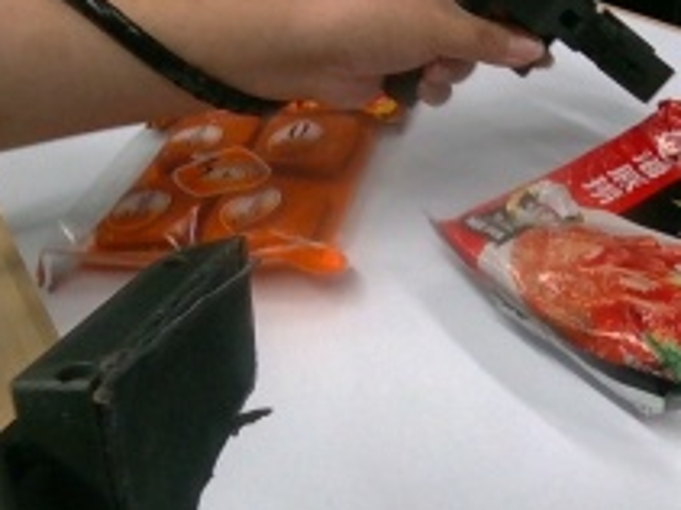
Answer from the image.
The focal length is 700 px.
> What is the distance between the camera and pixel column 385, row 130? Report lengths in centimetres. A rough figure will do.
About 49 centimetres.
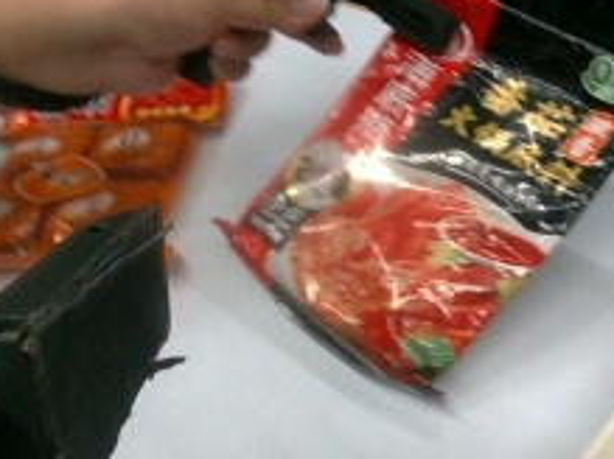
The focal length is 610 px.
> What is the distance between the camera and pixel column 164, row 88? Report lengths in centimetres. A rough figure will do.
About 34 centimetres.
